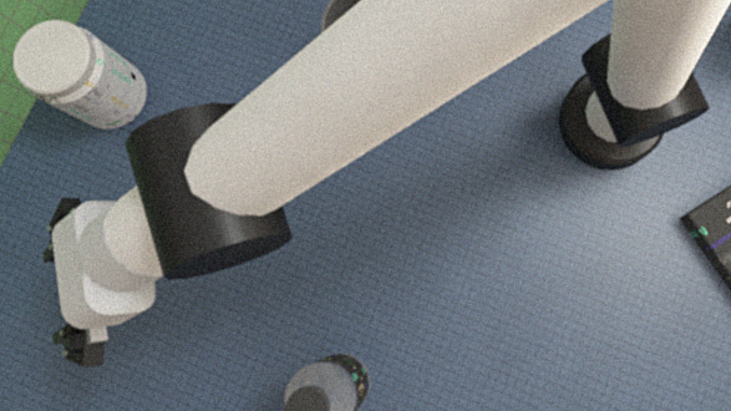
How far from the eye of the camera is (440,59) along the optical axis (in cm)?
24.9

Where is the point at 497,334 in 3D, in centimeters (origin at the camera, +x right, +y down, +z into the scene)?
(12.6, 12.2, 60.9)

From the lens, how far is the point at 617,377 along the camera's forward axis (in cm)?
59.0

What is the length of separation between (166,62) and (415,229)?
1.031ft

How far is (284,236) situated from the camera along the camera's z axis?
0.381 m

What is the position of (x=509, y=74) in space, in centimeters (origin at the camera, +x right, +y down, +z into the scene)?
(14.8, -13.5, 64.6)

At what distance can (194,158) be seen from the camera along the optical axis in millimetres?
353

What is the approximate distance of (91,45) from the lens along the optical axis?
58.8 centimetres

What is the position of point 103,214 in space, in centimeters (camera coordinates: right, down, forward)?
(-16.6, 0.6, 43.0)

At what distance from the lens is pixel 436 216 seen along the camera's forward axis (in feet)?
2.078

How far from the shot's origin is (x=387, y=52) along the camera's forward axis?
0.257 metres

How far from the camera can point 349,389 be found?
50.6 cm

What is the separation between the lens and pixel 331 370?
508 millimetres
